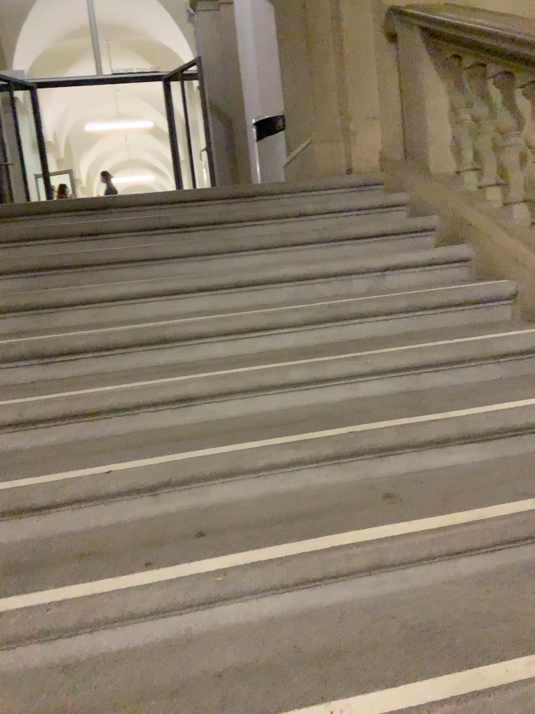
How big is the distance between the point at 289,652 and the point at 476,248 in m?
1.97

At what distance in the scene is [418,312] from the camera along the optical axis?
7.67ft

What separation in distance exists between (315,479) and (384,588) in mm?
370

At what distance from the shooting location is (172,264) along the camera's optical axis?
2578 mm

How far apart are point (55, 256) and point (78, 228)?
13.4 inches

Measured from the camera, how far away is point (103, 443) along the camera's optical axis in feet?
5.71

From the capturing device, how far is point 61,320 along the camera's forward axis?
7.46 feet

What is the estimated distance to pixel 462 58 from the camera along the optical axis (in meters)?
2.81

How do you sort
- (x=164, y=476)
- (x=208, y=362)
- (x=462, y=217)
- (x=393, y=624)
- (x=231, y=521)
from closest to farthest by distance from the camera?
1. (x=393, y=624)
2. (x=231, y=521)
3. (x=164, y=476)
4. (x=208, y=362)
5. (x=462, y=217)

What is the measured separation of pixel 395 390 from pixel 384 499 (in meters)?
0.49

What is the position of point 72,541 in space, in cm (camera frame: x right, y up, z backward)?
(-48, -47, -146)

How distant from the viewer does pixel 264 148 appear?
482 cm

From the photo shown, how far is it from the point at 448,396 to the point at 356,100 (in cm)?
228

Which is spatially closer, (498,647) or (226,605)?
(498,647)

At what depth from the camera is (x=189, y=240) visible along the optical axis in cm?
281

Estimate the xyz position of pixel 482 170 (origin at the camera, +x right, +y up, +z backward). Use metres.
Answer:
(1.00, 0.83, -2.76)

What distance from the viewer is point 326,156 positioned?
3.66m

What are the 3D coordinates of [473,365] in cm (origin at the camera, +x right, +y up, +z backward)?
(71, -6, -204)

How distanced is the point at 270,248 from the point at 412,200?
0.92 m

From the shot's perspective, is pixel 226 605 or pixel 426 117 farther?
pixel 426 117

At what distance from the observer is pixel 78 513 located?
1.53 metres

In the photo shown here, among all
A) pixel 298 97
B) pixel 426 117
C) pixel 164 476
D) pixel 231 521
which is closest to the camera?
pixel 231 521
